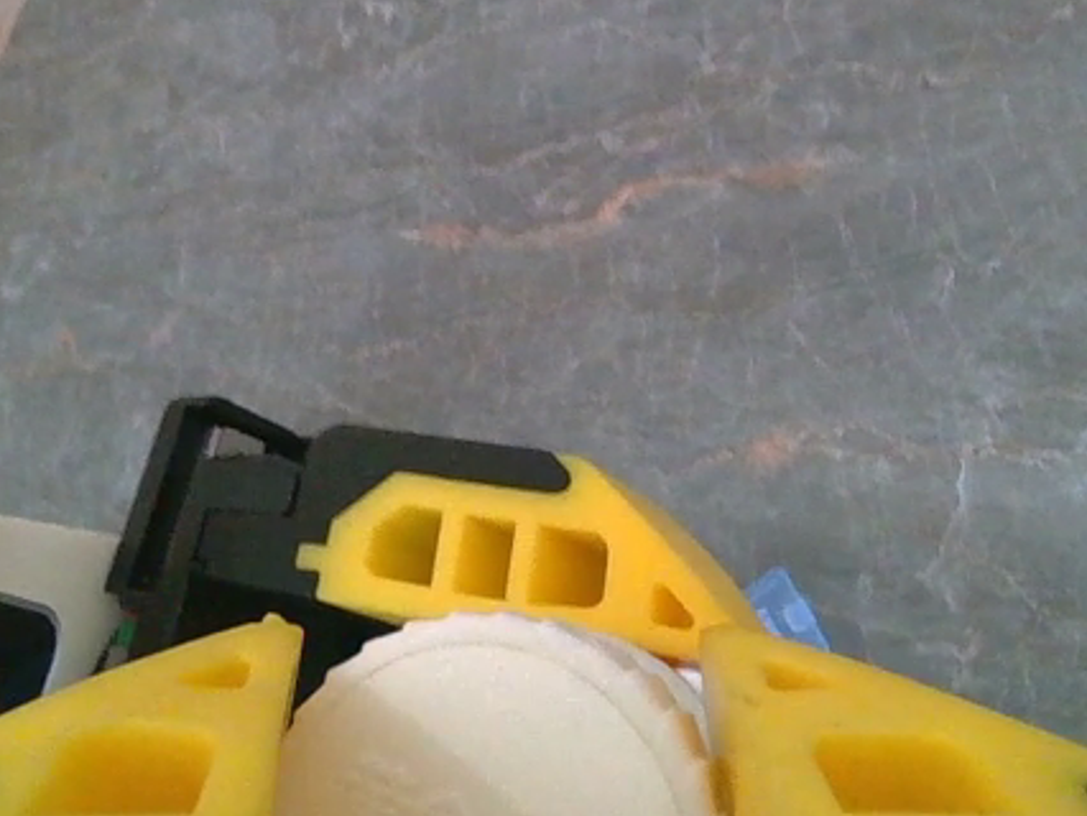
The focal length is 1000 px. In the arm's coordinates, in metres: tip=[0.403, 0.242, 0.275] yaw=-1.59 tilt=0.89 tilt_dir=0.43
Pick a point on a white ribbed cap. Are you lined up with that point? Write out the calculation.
White ribbed cap: pixel (506, 776)
Where the gripper would land if lowered straight down: (519, 672)
Error right in the image ~ 0.004 m
Error up in the image ~ -0.007 m
Image right, in the arm's axes = (cos(yaw), sin(yaw)) = (cos(-1.59), sin(-1.59)) = (-0.019, -1.000)
Image up, in the arm's axes = (-sin(yaw), cos(yaw)) = (1.000, -0.019)
Move = error right * image right + error up * image up = 0.004 * (-0.019, -1.000) + (-0.007) * (1.000, -0.019) = (-0.007, -0.004) m
Goal = tip + move = (0.403, 0.242) + (-0.007, -0.004) = (0.396, 0.238) m
Length of the move = sqrt((-0.007)**2 + (-0.004)**2) = 0.008 m
Lined up (within 0.02 m)? 0.008 < 0.02, so yes
